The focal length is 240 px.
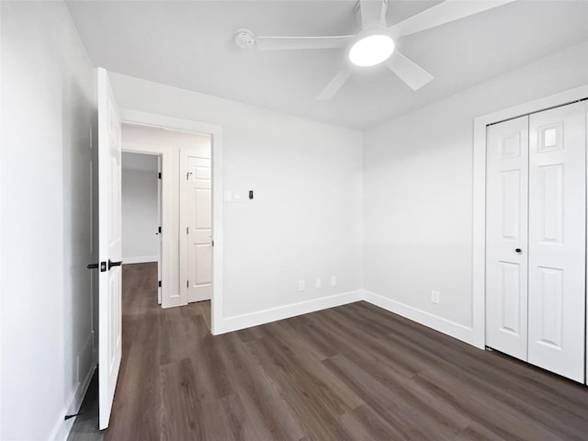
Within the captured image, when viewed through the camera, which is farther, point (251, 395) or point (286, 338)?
point (286, 338)

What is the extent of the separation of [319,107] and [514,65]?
1.67 m

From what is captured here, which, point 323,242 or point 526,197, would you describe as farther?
point 323,242

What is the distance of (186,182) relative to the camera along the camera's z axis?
3.37 m

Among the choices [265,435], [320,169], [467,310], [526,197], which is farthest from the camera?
[320,169]

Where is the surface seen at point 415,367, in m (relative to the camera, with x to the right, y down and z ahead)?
(0.96, 1.17, 1.94)

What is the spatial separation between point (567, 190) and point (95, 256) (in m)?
3.60

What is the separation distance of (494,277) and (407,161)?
57.8 inches

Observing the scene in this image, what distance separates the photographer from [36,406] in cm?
104

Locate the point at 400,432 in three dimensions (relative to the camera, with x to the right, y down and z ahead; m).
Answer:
(0.59, 1.18, 1.37)

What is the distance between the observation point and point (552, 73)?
1838 mm

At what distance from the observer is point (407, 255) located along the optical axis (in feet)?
9.56

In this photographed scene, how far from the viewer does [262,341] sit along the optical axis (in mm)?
2354

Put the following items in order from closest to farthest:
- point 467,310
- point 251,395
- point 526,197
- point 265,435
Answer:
point 265,435 < point 251,395 < point 526,197 < point 467,310

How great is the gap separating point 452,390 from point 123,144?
13.2 feet

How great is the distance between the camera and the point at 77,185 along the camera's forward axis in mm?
1580

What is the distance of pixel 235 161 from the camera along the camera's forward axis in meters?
2.59

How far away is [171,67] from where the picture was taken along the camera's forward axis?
1.98m

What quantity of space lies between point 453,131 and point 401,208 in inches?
37.3

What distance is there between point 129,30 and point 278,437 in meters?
2.63

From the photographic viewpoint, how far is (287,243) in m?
2.94

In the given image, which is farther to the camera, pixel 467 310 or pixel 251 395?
pixel 467 310

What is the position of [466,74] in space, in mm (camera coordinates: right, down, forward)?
(1464, -1238, 2078)
